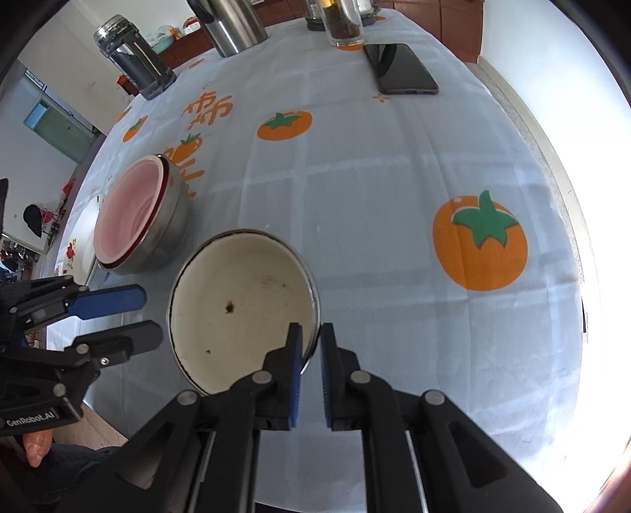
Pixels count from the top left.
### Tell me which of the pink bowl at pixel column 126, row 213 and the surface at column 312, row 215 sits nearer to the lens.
surface at column 312, row 215

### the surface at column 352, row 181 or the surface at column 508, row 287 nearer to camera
surface at column 508, row 287

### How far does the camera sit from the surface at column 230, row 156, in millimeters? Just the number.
240

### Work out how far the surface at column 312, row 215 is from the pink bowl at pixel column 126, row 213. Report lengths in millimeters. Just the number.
219

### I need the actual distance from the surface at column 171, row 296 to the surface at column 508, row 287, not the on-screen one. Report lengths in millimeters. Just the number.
241

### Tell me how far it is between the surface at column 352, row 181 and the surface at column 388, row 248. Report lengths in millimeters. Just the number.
66

